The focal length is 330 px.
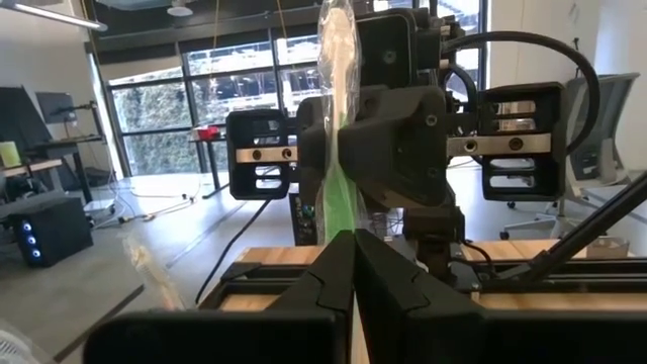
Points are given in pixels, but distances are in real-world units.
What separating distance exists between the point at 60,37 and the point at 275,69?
115.85 inches

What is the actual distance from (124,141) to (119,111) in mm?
443

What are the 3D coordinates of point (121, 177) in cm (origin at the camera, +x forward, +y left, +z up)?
(494.3, 310.4, 11.6)

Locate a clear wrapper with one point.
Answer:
(334, 152)

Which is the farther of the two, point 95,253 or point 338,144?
point 95,253

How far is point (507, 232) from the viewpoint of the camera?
237.3 cm

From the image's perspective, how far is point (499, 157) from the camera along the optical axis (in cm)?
17.6

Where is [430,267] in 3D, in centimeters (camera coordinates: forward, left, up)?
(51.9, -16.6, -13.1)

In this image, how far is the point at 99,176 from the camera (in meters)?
4.616

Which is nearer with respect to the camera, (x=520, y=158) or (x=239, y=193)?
(x=520, y=158)

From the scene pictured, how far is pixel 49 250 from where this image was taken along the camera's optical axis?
282.4cm

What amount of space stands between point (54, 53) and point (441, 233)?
5661 millimetres

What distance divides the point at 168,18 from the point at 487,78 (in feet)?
13.948

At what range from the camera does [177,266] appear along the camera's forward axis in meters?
2.604

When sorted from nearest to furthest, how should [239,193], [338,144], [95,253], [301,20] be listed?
[338,144], [239,193], [95,253], [301,20]

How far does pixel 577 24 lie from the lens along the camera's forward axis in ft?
11.693

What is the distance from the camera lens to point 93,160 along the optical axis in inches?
179.26

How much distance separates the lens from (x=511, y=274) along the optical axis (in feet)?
1.656
